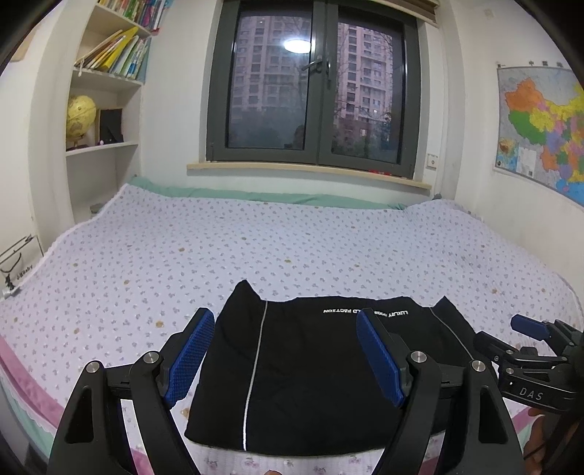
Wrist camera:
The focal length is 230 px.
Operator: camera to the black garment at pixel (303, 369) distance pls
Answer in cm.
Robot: 29.2 centimetres
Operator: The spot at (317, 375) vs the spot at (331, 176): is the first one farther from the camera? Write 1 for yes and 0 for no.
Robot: 0
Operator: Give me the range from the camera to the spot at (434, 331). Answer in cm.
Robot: 35.3 centimetres
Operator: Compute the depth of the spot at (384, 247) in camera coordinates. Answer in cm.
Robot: 81.3 centimetres
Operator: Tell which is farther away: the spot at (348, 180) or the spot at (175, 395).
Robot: the spot at (348, 180)
